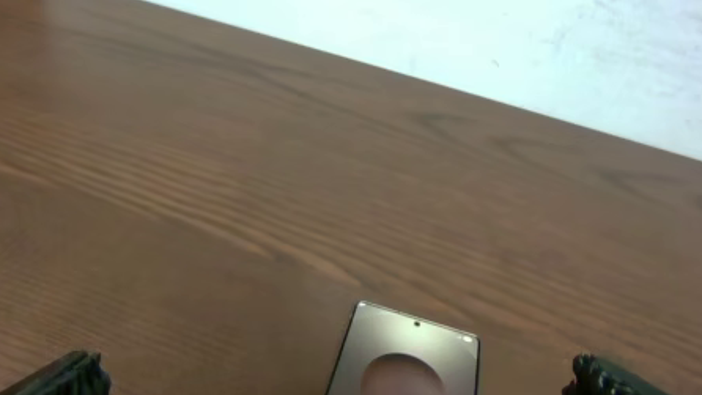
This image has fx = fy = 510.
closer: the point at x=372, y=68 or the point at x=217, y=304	point at x=217, y=304
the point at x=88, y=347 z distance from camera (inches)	10.2
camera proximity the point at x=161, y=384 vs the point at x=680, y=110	point at x=161, y=384
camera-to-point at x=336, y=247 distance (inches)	13.9
